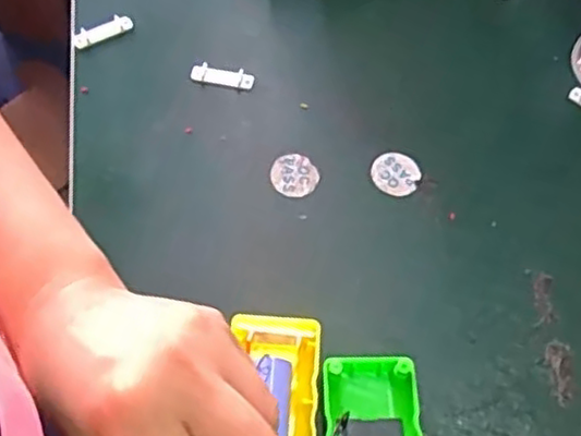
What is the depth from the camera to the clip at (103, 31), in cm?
45.2
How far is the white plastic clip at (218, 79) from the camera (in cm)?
43.8
